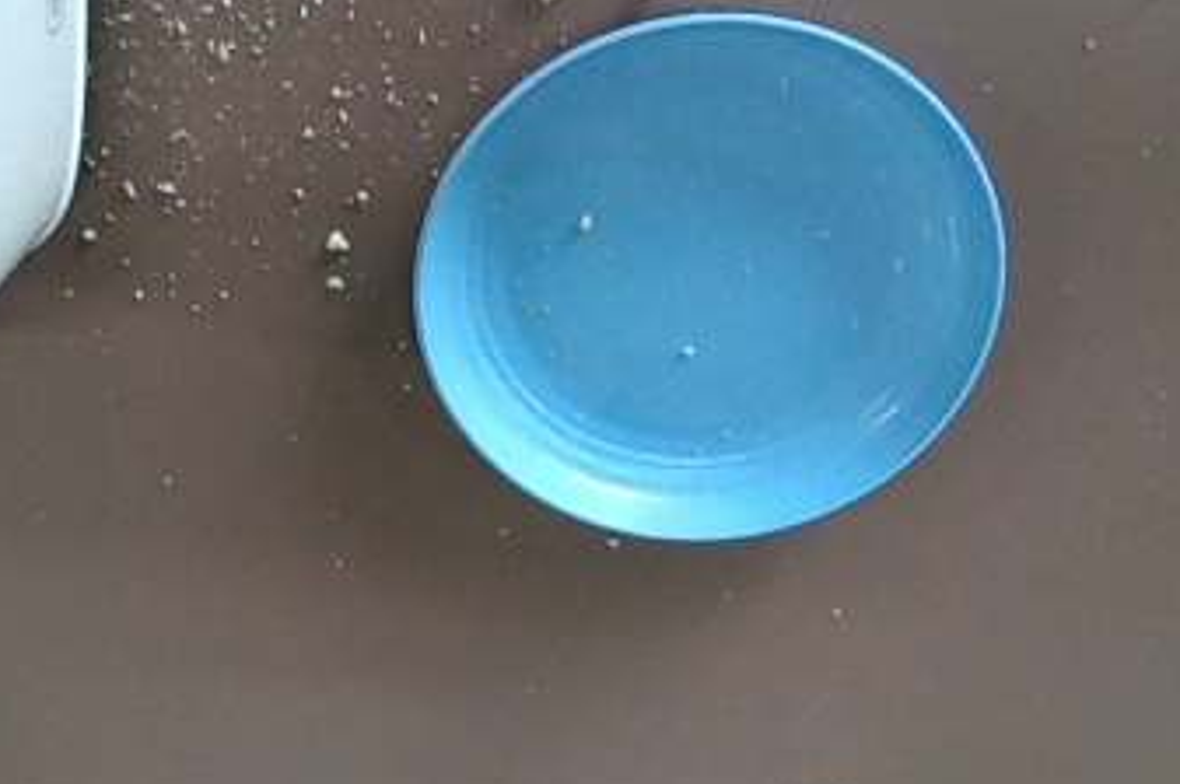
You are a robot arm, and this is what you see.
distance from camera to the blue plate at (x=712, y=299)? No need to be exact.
Approximately 19 in.
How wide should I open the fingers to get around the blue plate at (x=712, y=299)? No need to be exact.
Approximately 8 in.
